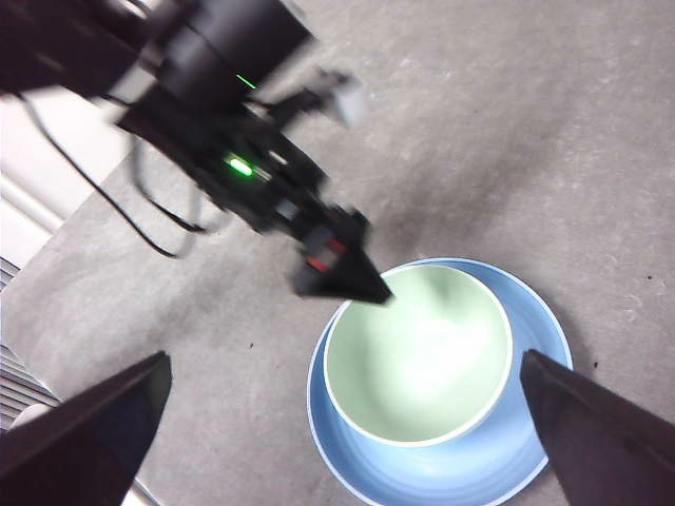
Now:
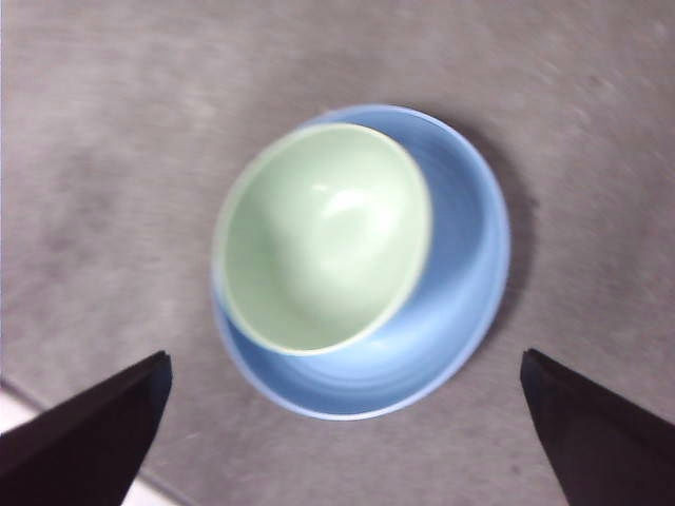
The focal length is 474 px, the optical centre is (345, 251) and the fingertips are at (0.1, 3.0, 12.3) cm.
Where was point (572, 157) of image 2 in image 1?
[628, 333]
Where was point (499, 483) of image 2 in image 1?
out of view
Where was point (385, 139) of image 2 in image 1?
[478, 283]
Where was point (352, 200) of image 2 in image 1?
[440, 330]
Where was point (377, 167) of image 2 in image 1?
[470, 307]
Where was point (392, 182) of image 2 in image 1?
[480, 323]
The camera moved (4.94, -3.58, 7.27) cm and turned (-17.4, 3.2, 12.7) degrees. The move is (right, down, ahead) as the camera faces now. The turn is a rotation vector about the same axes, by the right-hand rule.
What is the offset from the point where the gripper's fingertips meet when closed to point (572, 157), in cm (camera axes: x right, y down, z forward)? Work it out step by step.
Same point in image 1: (628, 333)
Lens distortion: small
With the camera's turn undone = (628, 333) rotated by (17.4, -3.2, -12.7) degrees = (592, 128)
Disparity in y = 128 − 157 = -29 px
Pixels from centre = 128 − 251 = -123 px
Depth = (focal length × move down − pixels from centre × move ahead) / disparity = (474 × (-3.58) − (-123) × 7.27) / (-29) = (-1696.92 − (-894.21)) / (-29) = -802.71 / (-29) = 27.7 cm
Right of the camera ≈ 13.1 cm
Down from the camera ≈ -5.5 cm
From the fingertips = (right, down, depth) − fingertips = (13.1, -5.5, 27.7) − (0.1, 3.0, 12.3) = (13.0, -8.5, 15.4) cm
Would closing now pinch that exact spot? no
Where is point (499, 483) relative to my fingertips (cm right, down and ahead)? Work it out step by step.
Same point in image 1: out of view, so can't triangulate
Estimated depth ≈ 25.6 cm
Right of the camera ≈ 8.2 cm
Down from the camera ≈ 12.4 cm
From the fingertips = (right, down, depth) − fingertips = (8.2, 12.4, 25.6) − (0.1, 3.0, 12.3) = (8.1, 9.4, 13.3) cm
Would closing now pinch that exact spot? no
